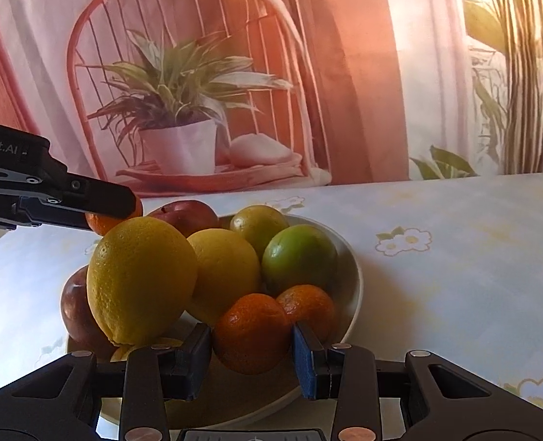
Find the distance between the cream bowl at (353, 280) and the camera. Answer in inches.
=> Depth: 8 inches.
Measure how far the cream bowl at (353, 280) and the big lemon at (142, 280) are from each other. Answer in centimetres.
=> Roughly 12 centimetres.
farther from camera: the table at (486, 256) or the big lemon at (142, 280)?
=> The table is the more distant one.
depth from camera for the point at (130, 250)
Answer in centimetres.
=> The depth is 16 centimetres.
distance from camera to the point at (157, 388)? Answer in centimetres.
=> 7 centimetres, roughly.
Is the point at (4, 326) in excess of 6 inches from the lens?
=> yes
